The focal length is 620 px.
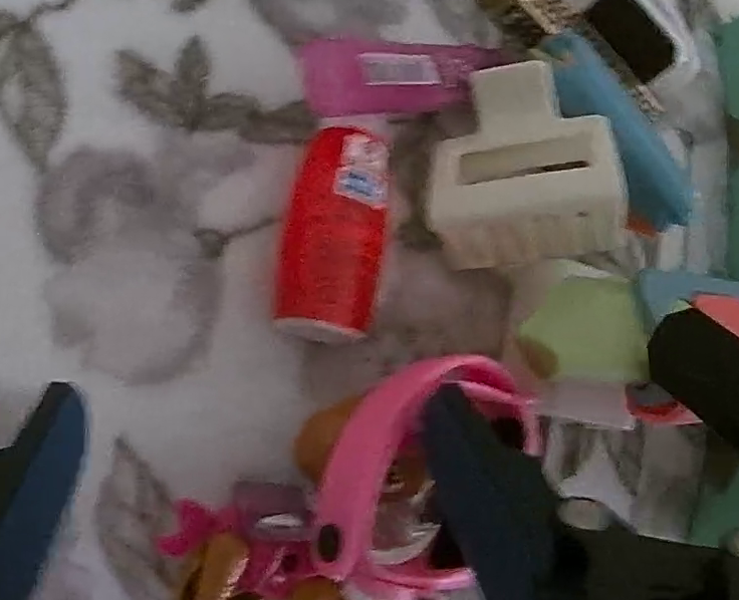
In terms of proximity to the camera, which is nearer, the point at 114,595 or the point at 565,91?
the point at 114,595

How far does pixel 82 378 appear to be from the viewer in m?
0.14

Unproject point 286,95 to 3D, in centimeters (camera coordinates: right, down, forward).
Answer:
(-2.3, -5.8, 16.7)

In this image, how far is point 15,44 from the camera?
0.463 feet

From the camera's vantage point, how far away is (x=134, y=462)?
0.466 ft

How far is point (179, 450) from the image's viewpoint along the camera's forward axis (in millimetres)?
146

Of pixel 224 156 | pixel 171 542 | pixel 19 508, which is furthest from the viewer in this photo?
pixel 224 156

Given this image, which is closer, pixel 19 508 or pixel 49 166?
pixel 19 508

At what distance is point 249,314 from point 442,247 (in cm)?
5.9

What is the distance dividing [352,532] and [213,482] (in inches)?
1.95

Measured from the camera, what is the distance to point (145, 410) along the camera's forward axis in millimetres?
145

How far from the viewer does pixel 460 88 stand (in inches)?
6.55

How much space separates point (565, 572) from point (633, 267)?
151 mm

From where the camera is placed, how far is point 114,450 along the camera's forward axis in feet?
0.46

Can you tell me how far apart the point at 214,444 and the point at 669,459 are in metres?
0.16

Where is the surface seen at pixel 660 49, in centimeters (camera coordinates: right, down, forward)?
(10.8, -8.4, 19.2)

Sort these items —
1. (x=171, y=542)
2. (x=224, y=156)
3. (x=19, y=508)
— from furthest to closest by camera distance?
(x=224, y=156) > (x=171, y=542) > (x=19, y=508)

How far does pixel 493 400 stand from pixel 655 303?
0.04 m

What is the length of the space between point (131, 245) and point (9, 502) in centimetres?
8.7

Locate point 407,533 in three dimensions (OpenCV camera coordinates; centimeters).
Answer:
(1.0, 5.1, 12.8)

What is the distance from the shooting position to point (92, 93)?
14.8 centimetres

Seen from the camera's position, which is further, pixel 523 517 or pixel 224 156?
pixel 224 156

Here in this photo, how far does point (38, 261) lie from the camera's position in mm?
139
